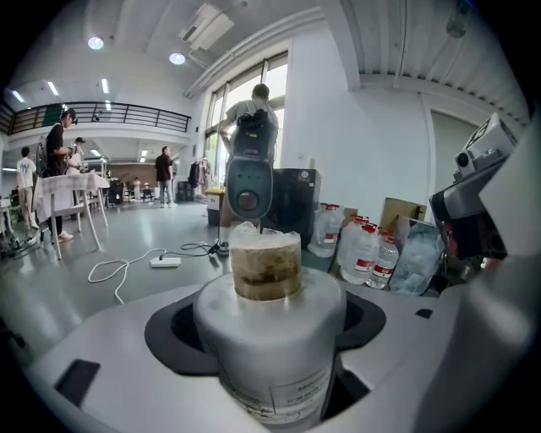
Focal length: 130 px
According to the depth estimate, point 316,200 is 1.39 m from the camera.
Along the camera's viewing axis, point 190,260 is 0.94 m out.
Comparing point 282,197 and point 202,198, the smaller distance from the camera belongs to point 282,197.
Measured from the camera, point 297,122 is 1.89 m away.
